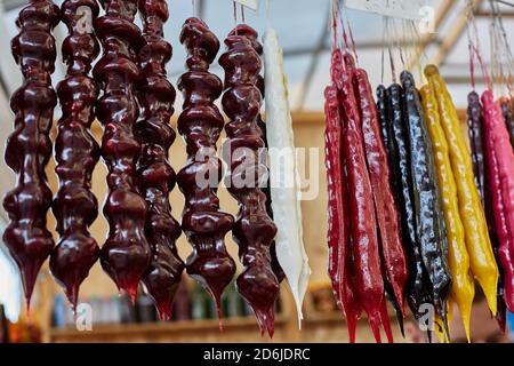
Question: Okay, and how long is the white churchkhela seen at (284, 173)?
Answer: 26.0 cm.

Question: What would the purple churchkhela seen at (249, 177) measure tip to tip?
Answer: 25.5 cm.

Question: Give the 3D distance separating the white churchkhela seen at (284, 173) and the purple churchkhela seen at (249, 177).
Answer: 4.5 cm.

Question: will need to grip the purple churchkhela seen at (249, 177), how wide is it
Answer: 3.1 cm.

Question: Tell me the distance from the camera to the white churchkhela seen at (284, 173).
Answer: 82.7 cm.

